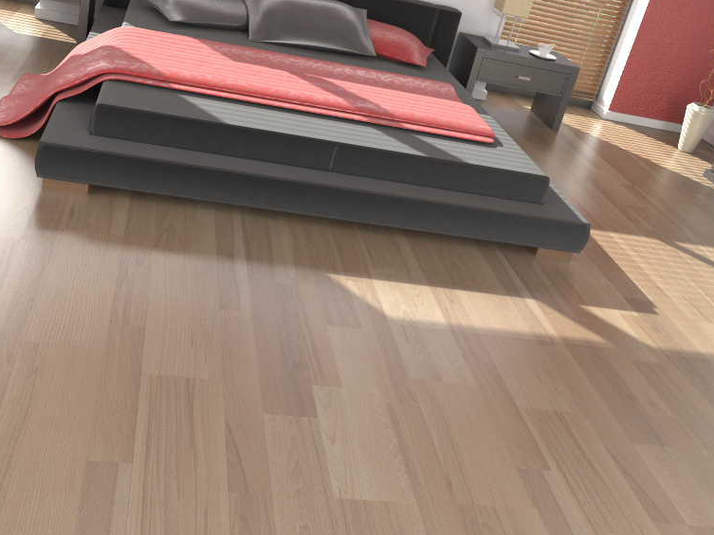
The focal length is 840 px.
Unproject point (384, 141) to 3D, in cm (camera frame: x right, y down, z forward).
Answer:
(11, -52, 342)

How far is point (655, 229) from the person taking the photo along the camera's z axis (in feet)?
13.7

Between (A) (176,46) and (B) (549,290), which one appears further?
(A) (176,46)

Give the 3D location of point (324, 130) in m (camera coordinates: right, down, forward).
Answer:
(-0.13, -0.55, 3.37)

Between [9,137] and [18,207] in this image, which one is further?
[9,137]

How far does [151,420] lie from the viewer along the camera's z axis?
6.77 feet

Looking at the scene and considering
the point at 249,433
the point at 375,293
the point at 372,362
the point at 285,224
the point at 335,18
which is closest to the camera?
the point at 249,433

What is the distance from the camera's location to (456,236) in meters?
3.40

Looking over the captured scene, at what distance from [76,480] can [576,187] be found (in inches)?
131

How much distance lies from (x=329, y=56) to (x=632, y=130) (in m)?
2.57

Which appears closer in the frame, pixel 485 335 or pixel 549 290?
pixel 485 335

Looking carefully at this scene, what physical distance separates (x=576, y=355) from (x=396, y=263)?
2.40 ft

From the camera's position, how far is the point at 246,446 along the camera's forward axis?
2062mm

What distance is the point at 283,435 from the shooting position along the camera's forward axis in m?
2.13

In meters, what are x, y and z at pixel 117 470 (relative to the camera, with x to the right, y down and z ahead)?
(-0.54, 0.45, 1.89)

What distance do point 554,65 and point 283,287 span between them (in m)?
3.16

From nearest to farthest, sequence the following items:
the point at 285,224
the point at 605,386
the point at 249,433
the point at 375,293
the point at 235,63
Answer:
1. the point at 249,433
2. the point at 605,386
3. the point at 375,293
4. the point at 285,224
5. the point at 235,63

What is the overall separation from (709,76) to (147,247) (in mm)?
4226

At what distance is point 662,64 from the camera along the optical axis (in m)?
5.96

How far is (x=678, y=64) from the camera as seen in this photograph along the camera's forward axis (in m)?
5.99

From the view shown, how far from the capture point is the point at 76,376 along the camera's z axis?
7.03 feet

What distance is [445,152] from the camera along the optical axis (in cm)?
347

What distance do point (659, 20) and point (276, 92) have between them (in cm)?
347
